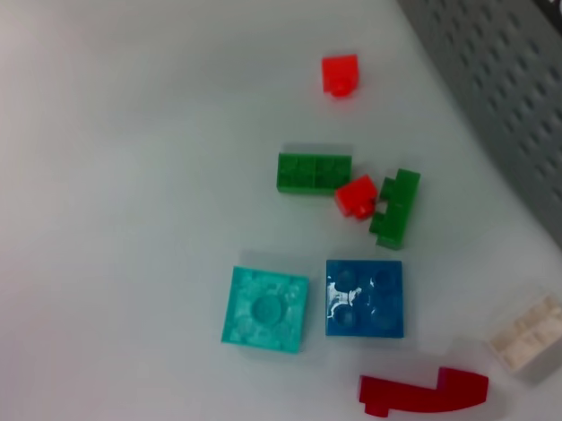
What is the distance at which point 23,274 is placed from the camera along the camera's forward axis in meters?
0.243

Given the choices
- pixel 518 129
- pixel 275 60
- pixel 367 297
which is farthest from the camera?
pixel 275 60

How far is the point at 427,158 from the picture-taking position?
0.241 meters

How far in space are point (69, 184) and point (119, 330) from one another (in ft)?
0.235

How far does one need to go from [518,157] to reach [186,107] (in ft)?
0.478

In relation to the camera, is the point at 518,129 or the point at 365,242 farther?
the point at 365,242

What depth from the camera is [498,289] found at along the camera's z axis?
0.739 feet

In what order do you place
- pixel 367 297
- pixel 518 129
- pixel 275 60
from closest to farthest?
1. pixel 518 129
2. pixel 367 297
3. pixel 275 60

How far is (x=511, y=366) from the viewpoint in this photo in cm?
21.7

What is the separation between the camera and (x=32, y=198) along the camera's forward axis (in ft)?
0.826

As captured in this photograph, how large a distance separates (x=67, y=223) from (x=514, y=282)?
7.70 inches

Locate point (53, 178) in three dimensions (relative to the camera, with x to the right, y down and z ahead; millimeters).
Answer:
(-105, -15, 253)

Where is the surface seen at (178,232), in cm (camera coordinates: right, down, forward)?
(-4.5, 1.0, 24.2)

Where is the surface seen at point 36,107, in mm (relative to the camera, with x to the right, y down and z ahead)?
(-117, -49, 263)

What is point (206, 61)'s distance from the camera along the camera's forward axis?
261 mm

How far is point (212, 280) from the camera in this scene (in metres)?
0.235

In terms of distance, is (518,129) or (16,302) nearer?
(518,129)

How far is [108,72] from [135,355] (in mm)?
134

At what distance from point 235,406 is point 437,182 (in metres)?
0.128

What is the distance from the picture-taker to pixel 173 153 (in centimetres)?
25.1

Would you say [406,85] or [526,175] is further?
[406,85]

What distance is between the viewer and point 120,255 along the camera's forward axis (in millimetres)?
242

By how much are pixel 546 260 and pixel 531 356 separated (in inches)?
1.57
